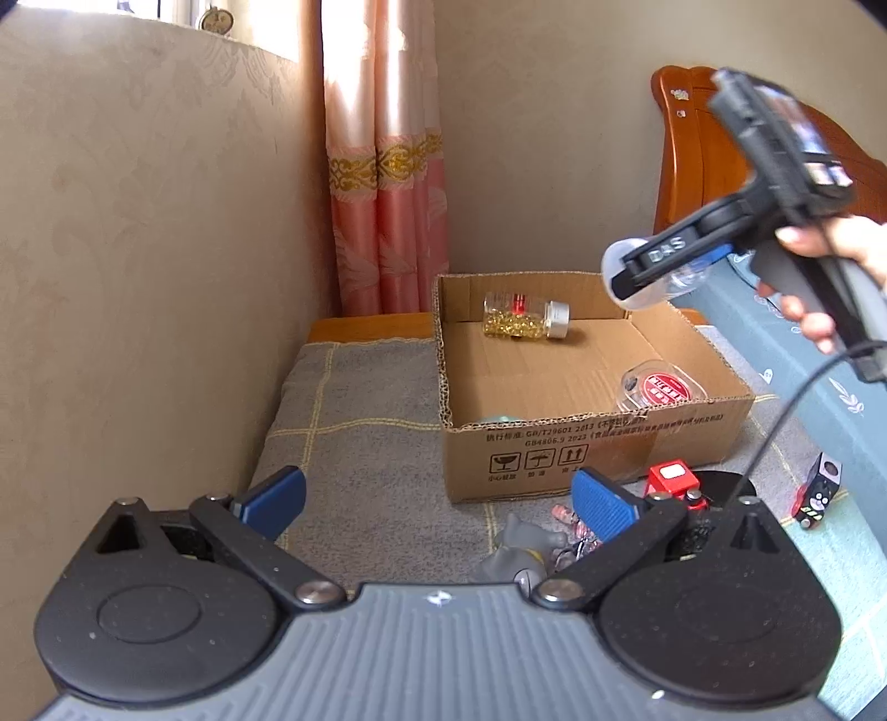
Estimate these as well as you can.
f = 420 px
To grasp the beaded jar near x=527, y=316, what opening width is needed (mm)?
46 millimetres.
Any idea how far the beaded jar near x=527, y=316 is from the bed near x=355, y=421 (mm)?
207 millimetres.
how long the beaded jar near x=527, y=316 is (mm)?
90 millimetres.
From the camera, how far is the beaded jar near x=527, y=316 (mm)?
426 millimetres.
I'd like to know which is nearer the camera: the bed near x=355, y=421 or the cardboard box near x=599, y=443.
The cardboard box.
